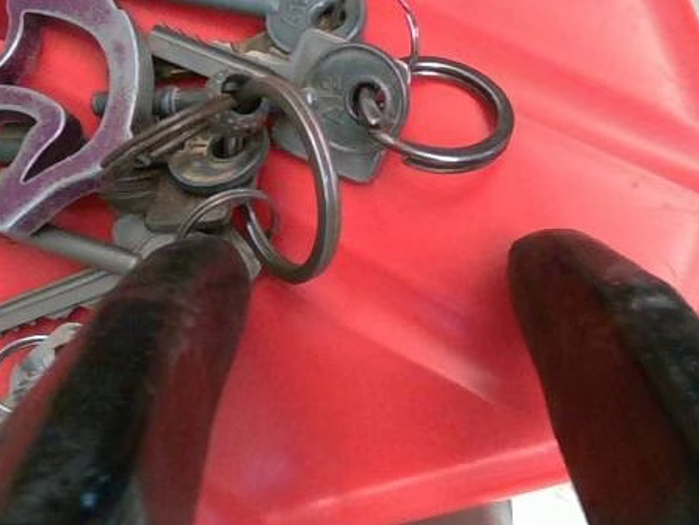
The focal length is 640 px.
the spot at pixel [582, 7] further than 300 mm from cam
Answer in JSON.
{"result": false}
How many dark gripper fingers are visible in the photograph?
Two dark gripper fingers are visible.
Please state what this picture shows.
The picture shows a gripper's dark fingers positioned over a red surface beside a pile of metal keys on rings.
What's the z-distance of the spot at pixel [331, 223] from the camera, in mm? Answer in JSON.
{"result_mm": 99}
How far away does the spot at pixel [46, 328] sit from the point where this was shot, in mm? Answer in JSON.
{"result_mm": 116}
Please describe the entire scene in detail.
A cluster of worn metal keys and key rings lies on a glossy red surface, mainly in the upper left of the view. A purple metallic piece with curved cut-outs sits at the left edge among the keys. Two dark gripper fingers extend into view from the lower left and lower right, and a small pale area is visible beneath the edge of the red surface at the bottom.
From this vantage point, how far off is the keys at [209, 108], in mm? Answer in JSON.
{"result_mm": 102}
